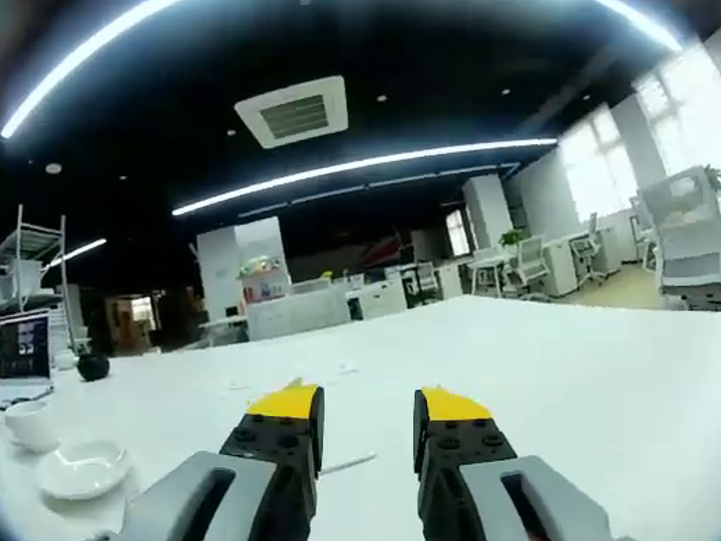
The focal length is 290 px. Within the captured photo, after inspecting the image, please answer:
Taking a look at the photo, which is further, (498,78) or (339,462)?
(498,78)

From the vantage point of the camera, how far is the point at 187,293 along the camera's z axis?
5106mm

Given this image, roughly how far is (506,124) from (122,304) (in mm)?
6955

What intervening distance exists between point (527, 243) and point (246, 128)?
139.79 inches

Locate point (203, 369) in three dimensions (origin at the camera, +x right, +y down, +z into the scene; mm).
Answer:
(-445, 287, 711)

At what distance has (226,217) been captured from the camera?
193.30 inches

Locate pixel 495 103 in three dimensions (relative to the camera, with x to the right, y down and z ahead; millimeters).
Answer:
(1599, -1955, 2772)

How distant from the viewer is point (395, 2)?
4.350 feet

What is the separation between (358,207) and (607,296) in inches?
166.90

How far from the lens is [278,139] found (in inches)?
106.56

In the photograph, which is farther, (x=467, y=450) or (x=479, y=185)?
(x=479, y=185)

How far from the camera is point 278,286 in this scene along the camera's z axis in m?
4.185

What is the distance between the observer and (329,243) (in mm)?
5113

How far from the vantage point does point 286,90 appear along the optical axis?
1.954 metres

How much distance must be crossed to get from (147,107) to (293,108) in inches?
52.70

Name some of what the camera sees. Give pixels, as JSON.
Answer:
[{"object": "laptop", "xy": [21, 358]}, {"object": "white saucer", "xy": [82, 469]}, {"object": "white cup", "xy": [31, 425]}]

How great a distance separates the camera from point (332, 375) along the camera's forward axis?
53.3 centimetres

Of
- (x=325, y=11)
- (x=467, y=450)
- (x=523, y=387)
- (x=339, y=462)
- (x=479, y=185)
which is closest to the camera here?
(x=467, y=450)
